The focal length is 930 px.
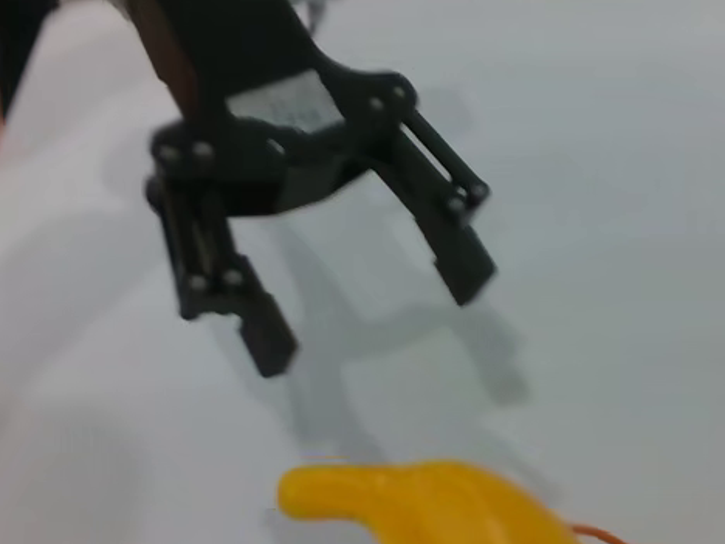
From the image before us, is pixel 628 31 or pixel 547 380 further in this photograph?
pixel 628 31

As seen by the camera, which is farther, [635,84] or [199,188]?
[635,84]

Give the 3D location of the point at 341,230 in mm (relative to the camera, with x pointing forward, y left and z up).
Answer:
(442, 10, 20)

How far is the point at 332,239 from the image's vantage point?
437 millimetres

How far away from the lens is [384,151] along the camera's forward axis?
0.930 ft

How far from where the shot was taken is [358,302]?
16.03 inches

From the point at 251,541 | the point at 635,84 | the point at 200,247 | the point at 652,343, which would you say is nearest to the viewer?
the point at 200,247

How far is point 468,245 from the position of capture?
0.891ft

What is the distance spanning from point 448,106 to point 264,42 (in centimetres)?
24.1

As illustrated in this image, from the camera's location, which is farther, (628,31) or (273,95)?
(628,31)

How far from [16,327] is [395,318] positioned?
0.163 metres

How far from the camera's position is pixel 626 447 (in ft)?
1.138

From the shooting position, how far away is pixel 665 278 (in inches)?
16.16

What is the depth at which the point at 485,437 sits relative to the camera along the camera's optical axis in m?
0.352

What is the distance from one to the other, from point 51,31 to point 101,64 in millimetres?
55

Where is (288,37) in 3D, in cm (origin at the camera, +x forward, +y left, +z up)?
(28.8, 2.2, 7.1)

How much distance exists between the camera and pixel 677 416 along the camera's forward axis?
357 millimetres

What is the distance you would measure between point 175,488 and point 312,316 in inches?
3.84

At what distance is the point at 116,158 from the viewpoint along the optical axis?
0.489 m

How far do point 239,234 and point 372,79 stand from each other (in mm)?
173

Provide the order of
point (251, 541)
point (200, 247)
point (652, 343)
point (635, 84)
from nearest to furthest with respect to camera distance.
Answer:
1. point (200, 247)
2. point (251, 541)
3. point (652, 343)
4. point (635, 84)

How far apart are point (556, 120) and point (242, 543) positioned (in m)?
0.287

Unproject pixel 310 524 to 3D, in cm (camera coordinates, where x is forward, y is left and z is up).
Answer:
(32.8, 1.8, -8.9)
